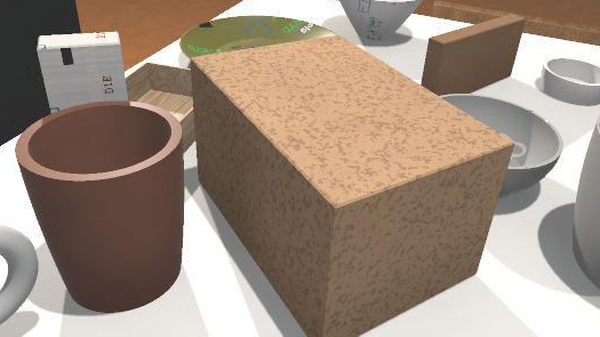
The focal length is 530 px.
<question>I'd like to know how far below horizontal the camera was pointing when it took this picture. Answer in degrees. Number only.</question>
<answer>35</answer>
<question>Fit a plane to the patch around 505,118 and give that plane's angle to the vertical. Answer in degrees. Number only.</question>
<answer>17</answer>
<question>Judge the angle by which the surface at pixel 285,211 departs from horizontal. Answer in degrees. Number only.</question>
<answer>90</answer>
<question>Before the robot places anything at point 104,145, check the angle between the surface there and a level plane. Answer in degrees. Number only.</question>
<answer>87</answer>
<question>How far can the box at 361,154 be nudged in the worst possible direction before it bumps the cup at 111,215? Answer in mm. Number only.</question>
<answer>24</answer>
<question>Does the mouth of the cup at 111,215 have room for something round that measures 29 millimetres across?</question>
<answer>yep</answer>
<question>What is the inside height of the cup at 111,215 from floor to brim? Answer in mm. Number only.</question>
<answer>70</answer>
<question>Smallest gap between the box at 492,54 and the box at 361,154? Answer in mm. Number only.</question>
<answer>100</answer>
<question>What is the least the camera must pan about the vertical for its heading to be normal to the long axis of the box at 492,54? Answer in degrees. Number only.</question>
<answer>39</answer>
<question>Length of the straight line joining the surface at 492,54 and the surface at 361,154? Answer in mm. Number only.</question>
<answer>279</answer>
